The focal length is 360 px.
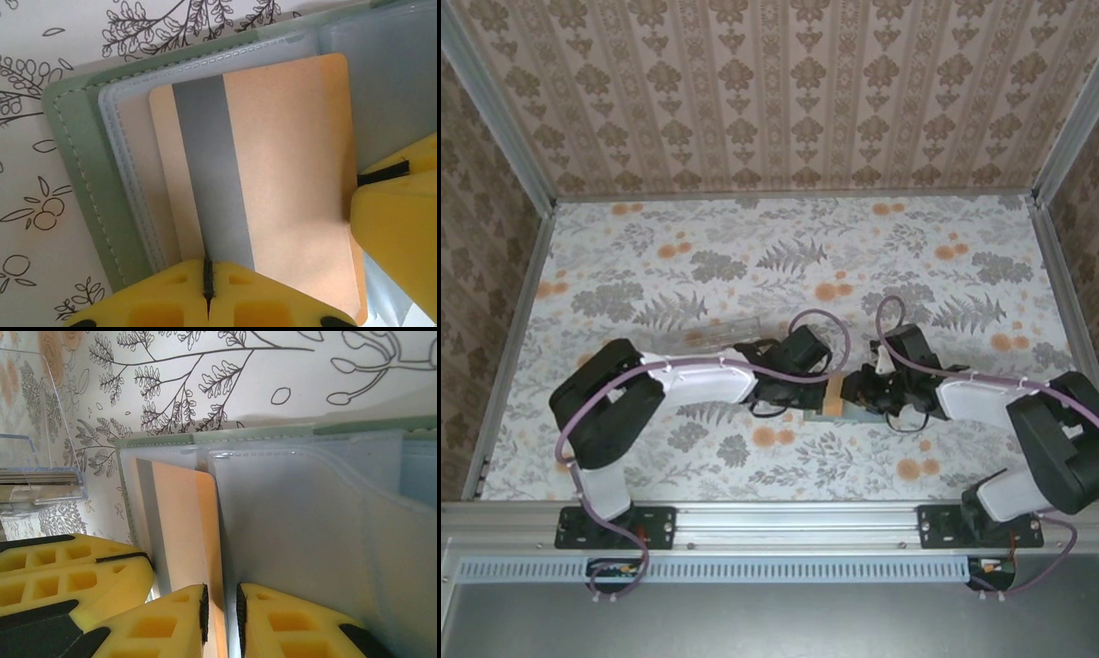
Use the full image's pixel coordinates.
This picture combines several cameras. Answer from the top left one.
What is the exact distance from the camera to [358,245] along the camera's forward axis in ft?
0.364

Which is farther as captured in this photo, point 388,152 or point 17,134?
point 388,152

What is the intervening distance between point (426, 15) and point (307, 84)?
5.7 centimetres

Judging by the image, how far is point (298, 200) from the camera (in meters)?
0.101

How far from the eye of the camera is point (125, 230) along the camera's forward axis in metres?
0.093

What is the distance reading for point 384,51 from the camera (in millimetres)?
113

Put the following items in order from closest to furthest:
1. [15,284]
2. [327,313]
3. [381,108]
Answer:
[327,313], [15,284], [381,108]

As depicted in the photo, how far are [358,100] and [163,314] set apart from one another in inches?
3.26

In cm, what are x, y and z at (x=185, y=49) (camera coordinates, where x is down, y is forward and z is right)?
(-3.0, 9.4, -0.9)

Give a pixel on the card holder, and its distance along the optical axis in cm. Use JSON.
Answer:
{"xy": [78, 167], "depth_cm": 8.8}

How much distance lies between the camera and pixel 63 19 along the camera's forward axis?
3.26 inches

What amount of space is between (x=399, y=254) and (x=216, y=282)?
1.77 inches

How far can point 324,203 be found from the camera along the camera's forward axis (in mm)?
105

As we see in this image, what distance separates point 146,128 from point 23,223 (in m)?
0.038

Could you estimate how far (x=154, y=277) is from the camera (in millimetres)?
81

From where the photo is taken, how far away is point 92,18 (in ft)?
0.280

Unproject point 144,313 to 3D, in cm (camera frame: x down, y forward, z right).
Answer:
(3.0, 7.3, -1.5)

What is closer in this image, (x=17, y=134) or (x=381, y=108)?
(x=17, y=134)

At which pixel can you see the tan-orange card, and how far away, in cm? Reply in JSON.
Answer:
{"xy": [271, 176], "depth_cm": 9.7}
